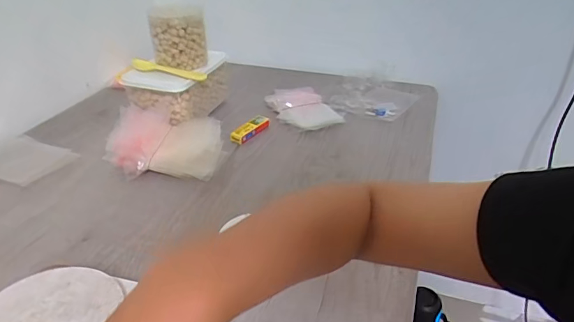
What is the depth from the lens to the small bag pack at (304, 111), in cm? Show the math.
Edge pixels: (264, 97), (344, 121)
True span across the line of sight ≈ 15.9 cm
Span in pixels = sqrt((344 - 264)^2 + (121 - 97)^2) = 84 px
Focal length ≈ 430 px
Depth = focal length * true span / span in pixels = 430 * 15.9 / 84 = 81.4 cm
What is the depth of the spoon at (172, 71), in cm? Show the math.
Edge pixels: (131, 62), (206, 79)
True span across the line of sight ≈ 13.2 cm
Span in pixels = sqrt((206 - 131)^2 + (79 - 62)^2) = 77 px
Depth = focal length * true span / span in pixels = 430 * 13.2 / 77 = 73.7 cm
